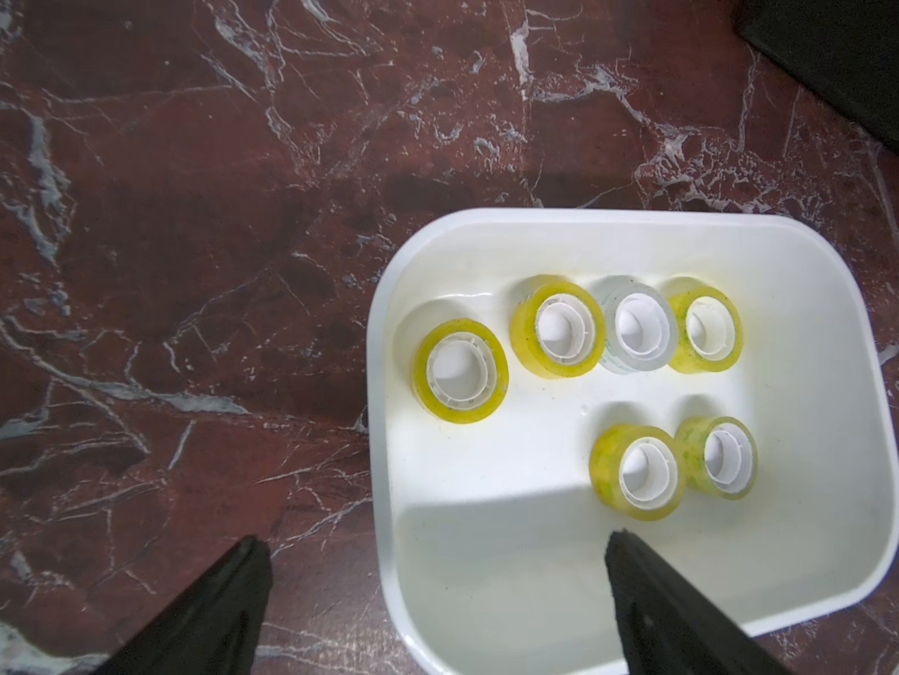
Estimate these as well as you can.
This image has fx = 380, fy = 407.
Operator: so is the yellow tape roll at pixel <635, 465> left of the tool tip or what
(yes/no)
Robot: no
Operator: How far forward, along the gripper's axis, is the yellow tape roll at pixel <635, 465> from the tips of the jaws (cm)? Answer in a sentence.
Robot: In the pointing direction, the distance still to close between the jaws and the yellow tape roll at pixel <635, 465> is 9.8 centimetres.
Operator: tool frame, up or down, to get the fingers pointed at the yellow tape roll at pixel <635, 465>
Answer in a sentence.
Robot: In the tool frame, the vertical direction toward the yellow tape roll at pixel <635, 465> is down.
